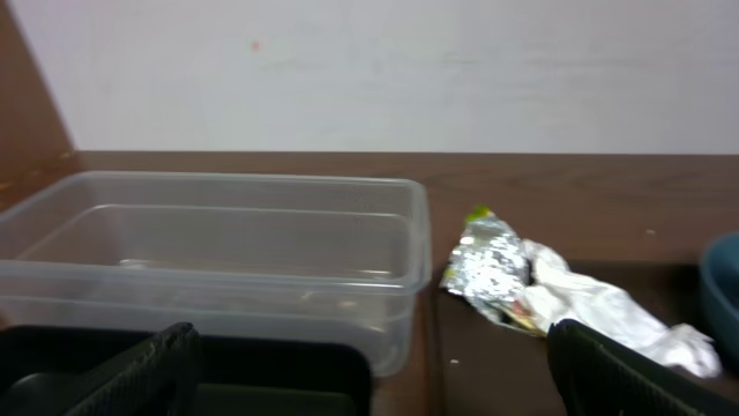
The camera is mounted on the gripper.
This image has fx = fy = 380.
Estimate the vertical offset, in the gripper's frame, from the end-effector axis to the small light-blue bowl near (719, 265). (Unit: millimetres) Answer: Down by 114 millimetres
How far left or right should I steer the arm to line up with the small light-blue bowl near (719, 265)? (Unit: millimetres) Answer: Right by 303 millimetres
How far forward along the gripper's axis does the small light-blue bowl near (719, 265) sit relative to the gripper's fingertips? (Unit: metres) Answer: Approx. 0.199 metres
